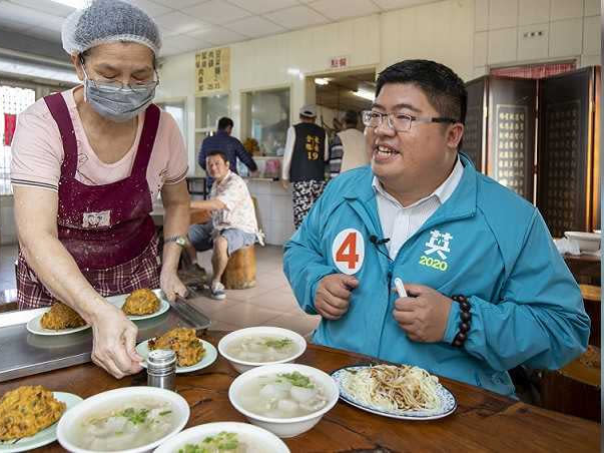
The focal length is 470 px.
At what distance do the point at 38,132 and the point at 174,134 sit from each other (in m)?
0.59

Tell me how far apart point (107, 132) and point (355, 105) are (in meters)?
11.0

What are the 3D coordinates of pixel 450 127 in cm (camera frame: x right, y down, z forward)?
(52, -35, 169)

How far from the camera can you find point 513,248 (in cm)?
152

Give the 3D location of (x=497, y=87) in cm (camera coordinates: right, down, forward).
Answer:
(192, -137, 479)

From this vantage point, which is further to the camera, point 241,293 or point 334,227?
point 241,293

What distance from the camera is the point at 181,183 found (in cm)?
207

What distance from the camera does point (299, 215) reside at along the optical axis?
7.10 m

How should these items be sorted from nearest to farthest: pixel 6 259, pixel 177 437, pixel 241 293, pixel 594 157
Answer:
pixel 177 437 < pixel 594 157 < pixel 241 293 < pixel 6 259

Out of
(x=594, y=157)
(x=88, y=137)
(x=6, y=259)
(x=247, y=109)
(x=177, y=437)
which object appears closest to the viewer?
(x=177, y=437)

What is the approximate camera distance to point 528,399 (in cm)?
230

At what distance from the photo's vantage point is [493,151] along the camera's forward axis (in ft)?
16.1

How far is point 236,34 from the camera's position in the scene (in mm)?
7821

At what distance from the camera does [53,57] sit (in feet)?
26.7

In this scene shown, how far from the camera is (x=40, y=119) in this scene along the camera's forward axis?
5.00ft

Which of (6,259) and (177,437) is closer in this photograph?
(177,437)

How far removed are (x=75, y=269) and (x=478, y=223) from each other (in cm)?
125

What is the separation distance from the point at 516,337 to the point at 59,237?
1.60 m

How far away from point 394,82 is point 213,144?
5.46 m

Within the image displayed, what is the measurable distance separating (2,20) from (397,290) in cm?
819

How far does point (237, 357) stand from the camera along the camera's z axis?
129 cm

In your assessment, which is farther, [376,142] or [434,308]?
[376,142]

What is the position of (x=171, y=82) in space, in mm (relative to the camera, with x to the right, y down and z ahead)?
(-2625, -2891, 9336)
